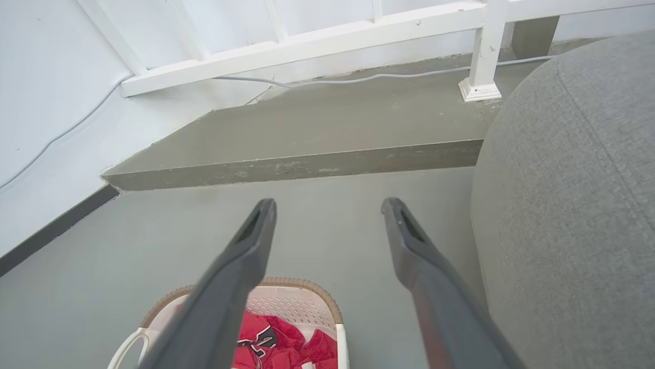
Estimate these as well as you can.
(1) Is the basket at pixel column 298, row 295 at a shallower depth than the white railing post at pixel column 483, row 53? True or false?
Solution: true
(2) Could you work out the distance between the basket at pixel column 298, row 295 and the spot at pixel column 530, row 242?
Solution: about 10.7 inches
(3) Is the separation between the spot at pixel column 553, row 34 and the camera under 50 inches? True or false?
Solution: true
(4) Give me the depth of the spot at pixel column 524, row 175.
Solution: about 8.8 inches
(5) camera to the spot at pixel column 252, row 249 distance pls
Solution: about 3.1 inches
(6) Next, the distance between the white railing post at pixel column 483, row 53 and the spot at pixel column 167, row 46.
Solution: about 29.3 inches
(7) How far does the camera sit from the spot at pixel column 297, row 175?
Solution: about 25.4 inches
